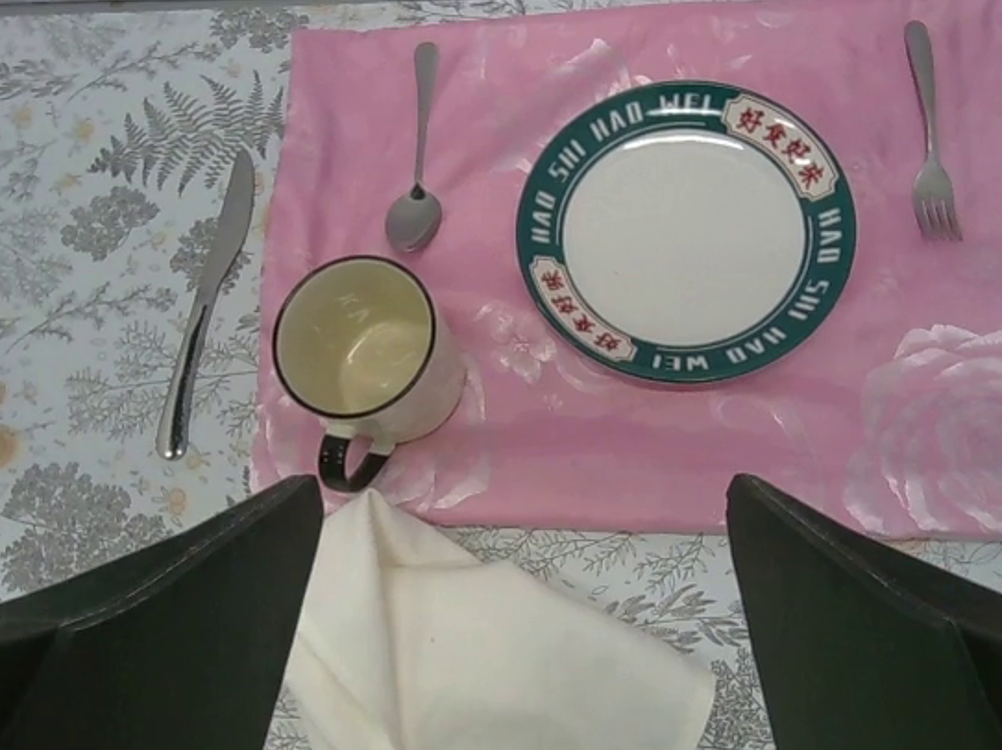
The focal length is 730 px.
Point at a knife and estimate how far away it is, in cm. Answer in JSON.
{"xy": [241, 189], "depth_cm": 51.3}
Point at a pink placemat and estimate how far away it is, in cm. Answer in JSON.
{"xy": [927, 414], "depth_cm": 40.1}
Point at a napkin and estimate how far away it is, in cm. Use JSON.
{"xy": [479, 704], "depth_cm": 36.3}
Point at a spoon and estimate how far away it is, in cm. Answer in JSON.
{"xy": [413, 217], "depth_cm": 47.5}
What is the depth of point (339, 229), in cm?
48.2
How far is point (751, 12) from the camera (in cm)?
48.4
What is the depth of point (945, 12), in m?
0.468
